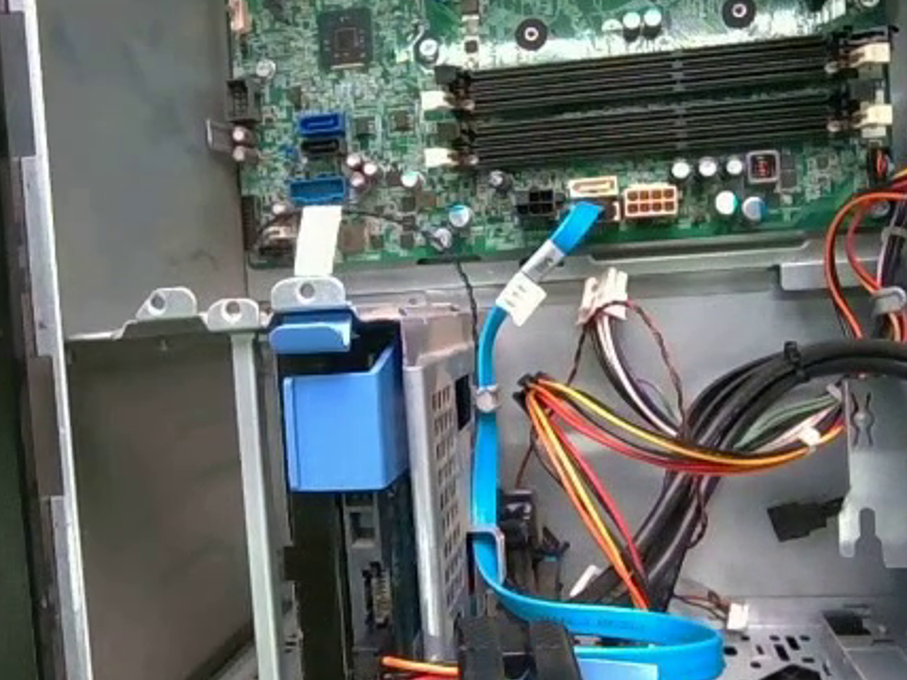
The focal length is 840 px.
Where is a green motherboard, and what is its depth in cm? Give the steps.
Pixel: (492, 28)
Opposite edges: (234, 40), (882, 40)
Size in the image = 882 - 234 = 648 px
Actual size: about 23.9 cm
Depth = focal length * actual size / size in the image = 840 * 23.9 / 648 = 31.0 cm
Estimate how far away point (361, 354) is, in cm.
19.1
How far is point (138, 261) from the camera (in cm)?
26.8
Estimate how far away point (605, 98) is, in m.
0.30
